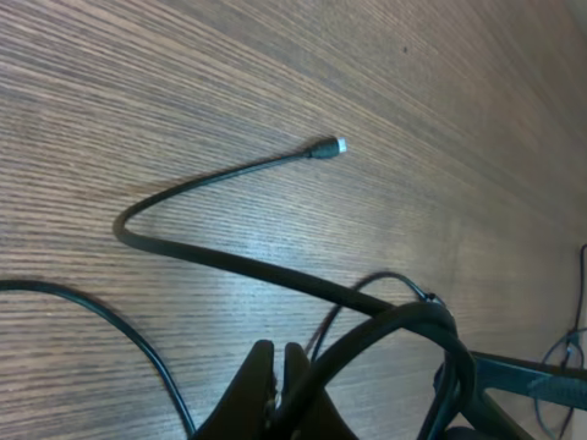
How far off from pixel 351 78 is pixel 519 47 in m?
0.266

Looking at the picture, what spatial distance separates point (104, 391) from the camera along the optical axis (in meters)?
0.151

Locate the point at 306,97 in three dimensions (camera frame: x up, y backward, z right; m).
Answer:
(0.066, -0.213, 0.007)

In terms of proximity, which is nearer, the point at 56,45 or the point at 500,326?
the point at 56,45

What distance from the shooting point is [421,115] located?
0.946 ft

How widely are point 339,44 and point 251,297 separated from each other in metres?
0.150

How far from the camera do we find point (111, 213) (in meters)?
0.150

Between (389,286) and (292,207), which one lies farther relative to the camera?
(389,286)

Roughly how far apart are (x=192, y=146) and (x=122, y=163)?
3.1 cm

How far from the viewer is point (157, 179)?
16.1cm

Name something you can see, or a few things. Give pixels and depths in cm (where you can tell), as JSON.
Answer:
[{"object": "cables", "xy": [196, 249]}, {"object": "table", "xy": [38, 73], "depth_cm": 13.1}]

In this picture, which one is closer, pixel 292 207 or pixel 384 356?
pixel 292 207

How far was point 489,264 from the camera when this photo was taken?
0.384m

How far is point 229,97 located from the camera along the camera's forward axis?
0.181 meters

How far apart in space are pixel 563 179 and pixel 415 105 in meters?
0.357

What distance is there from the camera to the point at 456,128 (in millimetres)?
324

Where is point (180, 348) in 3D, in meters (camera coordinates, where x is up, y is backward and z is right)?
(-0.056, -0.172, -0.050)

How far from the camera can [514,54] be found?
1.288 feet
